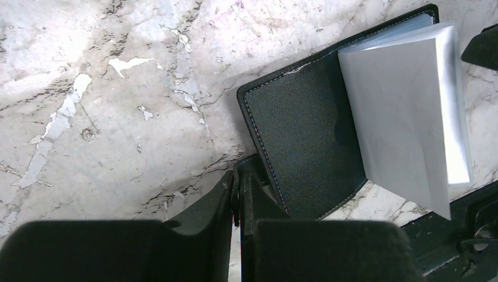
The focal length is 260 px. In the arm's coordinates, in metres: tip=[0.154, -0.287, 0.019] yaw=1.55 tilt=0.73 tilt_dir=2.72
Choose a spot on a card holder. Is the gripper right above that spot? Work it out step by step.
Card holder: pixel (293, 102)
Spot straight below the gripper: (233, 170)
Error right in the image ≈ 0.035 m
Error up in the image ≈ 0.042 m
Image right, in the arm's axes = (cos(yaw), sin(yaw)) = (cos(1.55), sin(1.55)) = (0.021, 1.000)
Image up, in the arm's axes = (-sin(yaw), cos(yaw)) = (-1.000, 0.021)
Move = error right × image right + error up × image up = 0.035 × (0.021, 1.000) + 0.042 × (-1.000, 0.021) = (-0.041, 0.036) m
Target = tip + move = (0.154, -0.287) + (-0.041, 0.036) = (0.113, -0.251) m
Distance to move = √((-0.041)² + 0.036²) = 0.055 m
Lined up (within 0.02 m)? 0.055 ≥ 0.02, so no
